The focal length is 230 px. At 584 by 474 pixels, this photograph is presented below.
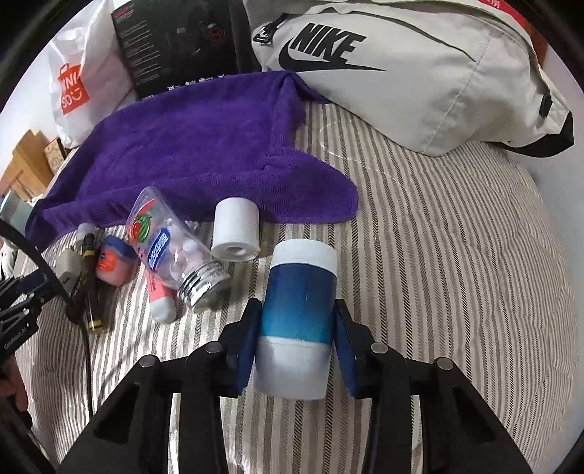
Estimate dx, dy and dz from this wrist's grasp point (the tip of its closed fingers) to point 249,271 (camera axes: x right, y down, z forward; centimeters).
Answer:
(-3.1, -2.2, 0.9)

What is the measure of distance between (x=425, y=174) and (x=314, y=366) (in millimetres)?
187

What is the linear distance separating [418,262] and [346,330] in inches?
3.33

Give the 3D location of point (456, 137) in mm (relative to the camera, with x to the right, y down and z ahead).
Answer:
(159, -110, 161)

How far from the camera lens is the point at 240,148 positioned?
0.19 meters

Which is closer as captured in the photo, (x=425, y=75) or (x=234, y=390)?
(x=234, y=390)

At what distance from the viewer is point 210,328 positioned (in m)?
0.12

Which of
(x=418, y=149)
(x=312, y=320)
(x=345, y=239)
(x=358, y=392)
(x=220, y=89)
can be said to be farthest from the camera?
(x=220, y=89)

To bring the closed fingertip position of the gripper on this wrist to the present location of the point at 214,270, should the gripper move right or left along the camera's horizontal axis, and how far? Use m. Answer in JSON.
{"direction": "left", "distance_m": 0.045}

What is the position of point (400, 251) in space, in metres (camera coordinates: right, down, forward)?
(0.070, 0.002, 0.141)

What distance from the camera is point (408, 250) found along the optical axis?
0.463 ft

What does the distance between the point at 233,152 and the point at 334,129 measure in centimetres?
10.4

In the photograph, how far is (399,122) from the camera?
0.17m

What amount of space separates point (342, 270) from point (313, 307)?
52 millimetres

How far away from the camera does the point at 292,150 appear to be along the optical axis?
12.9cm

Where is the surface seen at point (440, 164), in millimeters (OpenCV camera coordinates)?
(147, -85, 184)

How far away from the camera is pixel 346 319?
0.09 m

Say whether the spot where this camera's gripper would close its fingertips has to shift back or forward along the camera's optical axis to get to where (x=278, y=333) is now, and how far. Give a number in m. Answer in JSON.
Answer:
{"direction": "back", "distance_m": 0.043}

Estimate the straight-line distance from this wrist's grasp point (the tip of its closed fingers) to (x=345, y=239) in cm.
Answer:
5.5

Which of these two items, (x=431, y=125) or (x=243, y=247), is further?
(x=431, y=125)

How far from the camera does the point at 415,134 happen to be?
0.17m

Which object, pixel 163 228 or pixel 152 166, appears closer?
pixel 163 228

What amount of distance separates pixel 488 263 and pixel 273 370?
0.18 metres

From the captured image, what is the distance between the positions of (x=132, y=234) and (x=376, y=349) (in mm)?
148

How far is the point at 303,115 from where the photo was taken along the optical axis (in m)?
0.21

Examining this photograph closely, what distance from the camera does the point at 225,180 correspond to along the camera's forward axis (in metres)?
0.12

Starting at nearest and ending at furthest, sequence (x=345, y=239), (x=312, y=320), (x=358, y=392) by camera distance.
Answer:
(x=358, y=392) < (x=312, y=320) < (x=345, y=239)
